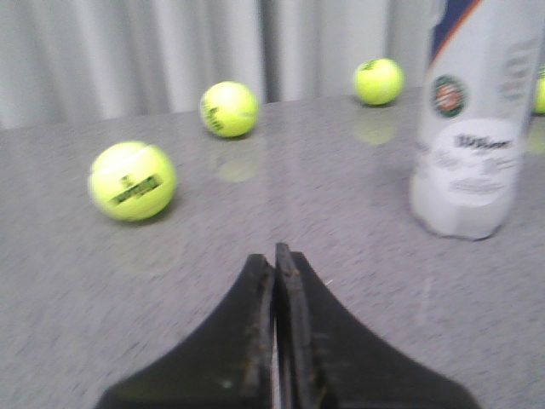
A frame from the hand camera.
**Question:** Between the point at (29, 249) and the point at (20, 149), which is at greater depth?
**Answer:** point at (20, 149)

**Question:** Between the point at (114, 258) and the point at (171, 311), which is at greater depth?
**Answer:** point at (114, 258)

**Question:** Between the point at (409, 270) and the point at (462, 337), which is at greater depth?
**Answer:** point at (409, 270)

